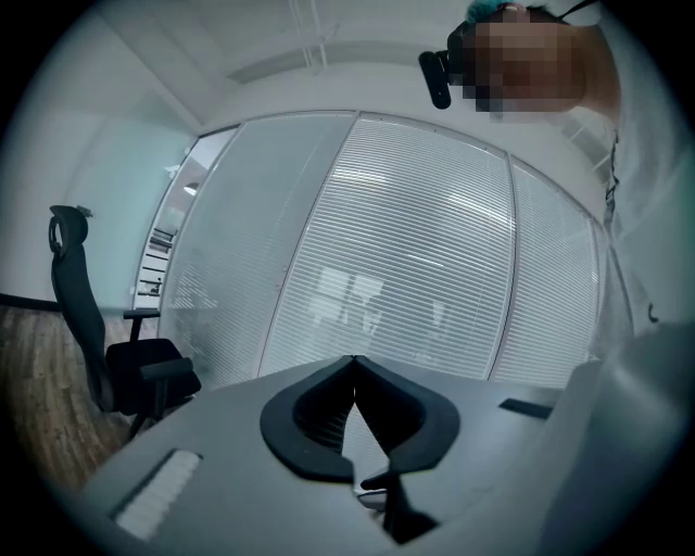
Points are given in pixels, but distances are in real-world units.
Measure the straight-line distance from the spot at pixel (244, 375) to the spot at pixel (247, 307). Close to 38.4 cm.
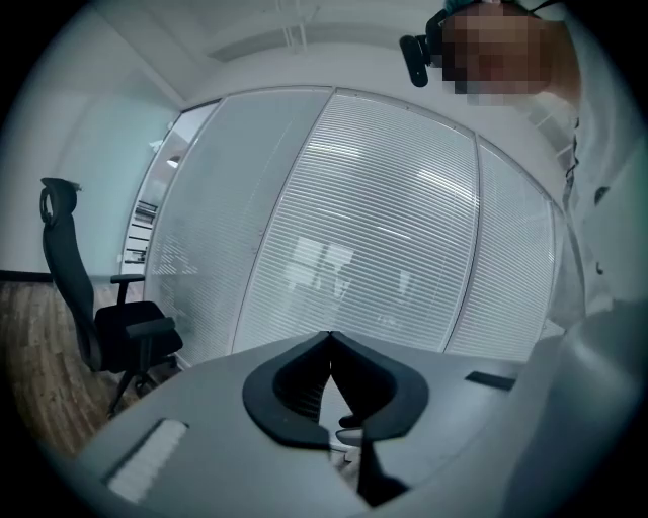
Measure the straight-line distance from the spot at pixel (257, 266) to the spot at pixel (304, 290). Close to 28.0 cm.
